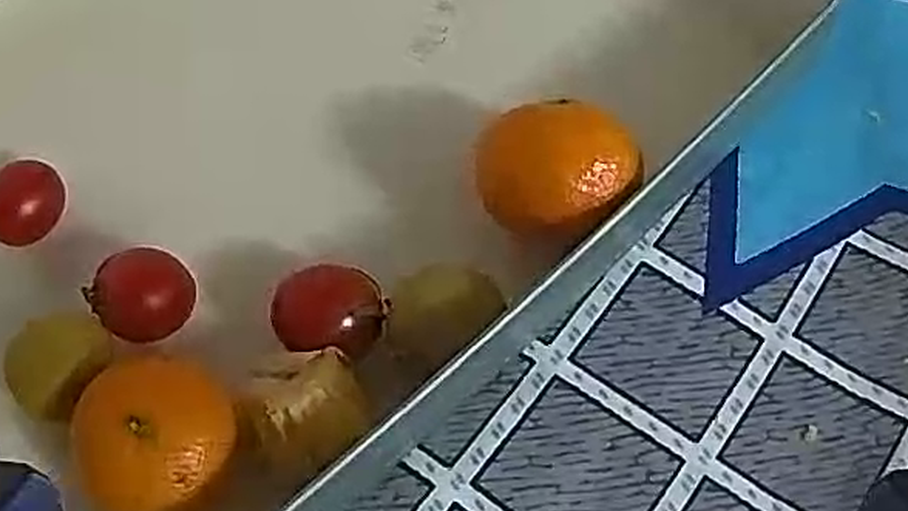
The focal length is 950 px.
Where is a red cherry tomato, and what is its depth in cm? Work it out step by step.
Location: (138, 295)
Opposite edges: (107, 259), (178, 330)
Size in pixels = sqrt((178 - 107)^2 + (330 - 259)^2) = 100 px
Physical size ≈ 2.3 cm
Depth = focal length * physical size / size in pixels = 950 * 2.3 / 100 = 21.9 cm
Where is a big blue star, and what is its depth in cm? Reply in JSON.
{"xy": [893, 121], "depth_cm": 25.8}
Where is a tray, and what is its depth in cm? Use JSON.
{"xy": [258, 65], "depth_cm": 26.8}
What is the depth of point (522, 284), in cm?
22.7
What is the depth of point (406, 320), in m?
0.205
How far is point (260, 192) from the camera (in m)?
0.244
